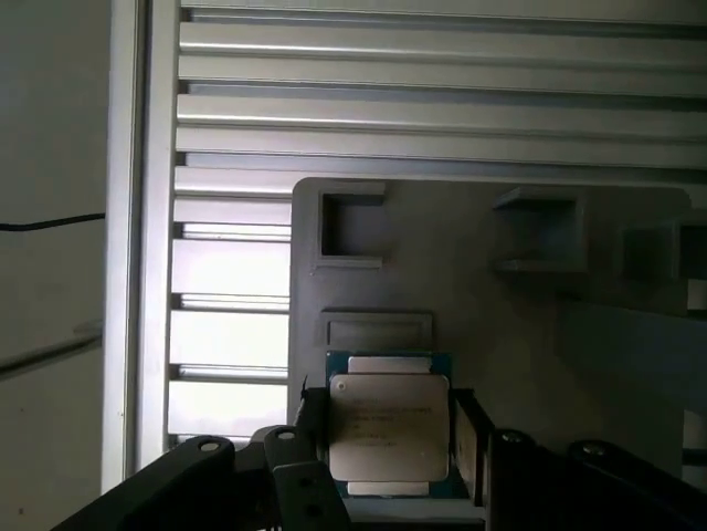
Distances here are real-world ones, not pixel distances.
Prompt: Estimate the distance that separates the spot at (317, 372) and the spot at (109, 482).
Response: 13.2 cm

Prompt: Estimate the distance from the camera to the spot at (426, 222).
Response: 23.5 cm

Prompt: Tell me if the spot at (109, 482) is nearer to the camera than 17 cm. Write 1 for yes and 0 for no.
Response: 0

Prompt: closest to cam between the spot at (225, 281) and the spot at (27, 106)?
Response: The spot at (225, 281)

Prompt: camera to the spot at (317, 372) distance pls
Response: 23.6 cm

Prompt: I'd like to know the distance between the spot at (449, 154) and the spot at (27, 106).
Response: 123.1 cm

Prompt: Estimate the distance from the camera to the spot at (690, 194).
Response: 24.1 cm

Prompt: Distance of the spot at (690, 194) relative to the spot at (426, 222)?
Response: 15.0 cm

